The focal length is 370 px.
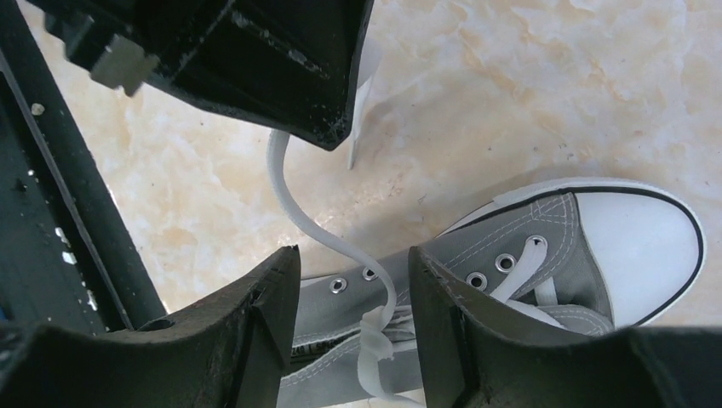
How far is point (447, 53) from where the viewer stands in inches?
8.57

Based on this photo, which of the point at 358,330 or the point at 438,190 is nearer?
the point at 358,330

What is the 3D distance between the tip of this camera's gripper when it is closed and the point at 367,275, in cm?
3.4

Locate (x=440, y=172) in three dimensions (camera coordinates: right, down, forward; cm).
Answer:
(4.7, -2.0, 21.8)

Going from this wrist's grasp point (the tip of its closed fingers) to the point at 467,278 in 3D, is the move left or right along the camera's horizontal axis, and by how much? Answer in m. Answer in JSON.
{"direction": "right", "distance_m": 0.054}

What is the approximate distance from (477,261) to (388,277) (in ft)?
0.140

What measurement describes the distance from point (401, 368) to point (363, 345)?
0.079 ft

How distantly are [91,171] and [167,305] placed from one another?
4.13 inches

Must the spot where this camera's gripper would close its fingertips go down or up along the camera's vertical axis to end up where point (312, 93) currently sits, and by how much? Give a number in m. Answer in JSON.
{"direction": "up", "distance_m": 0.057}

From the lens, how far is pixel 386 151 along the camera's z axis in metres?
0.221

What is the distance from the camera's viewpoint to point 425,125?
0.718 feet

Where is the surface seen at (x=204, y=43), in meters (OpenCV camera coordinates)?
(-0.036, -0.037, 0.084)

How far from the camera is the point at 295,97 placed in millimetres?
115

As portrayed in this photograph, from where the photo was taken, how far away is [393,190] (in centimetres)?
22.1

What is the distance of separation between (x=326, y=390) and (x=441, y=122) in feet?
0.518

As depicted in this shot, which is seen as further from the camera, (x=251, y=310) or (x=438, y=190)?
(x=438, y=190)

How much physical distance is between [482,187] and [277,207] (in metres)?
0.124

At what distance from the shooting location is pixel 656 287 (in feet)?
0.550

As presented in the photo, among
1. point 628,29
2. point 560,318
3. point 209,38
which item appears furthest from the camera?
point 628,29

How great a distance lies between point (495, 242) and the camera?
0.174 metres

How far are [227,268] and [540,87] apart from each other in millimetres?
218

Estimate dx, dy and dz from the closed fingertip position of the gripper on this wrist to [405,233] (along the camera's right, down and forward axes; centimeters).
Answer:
(3.0, -0.4, 7.1)

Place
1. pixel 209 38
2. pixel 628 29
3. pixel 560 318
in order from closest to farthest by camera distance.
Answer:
pixel 209 38
pixel 560 318
pixel 628 29

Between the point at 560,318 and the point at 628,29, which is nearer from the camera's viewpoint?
the point at 560,318

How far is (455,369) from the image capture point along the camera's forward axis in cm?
7.4

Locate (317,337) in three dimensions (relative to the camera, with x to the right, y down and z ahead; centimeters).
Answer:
(-2.0, 6.1, 17.0)

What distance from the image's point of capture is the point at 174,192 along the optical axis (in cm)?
23.6
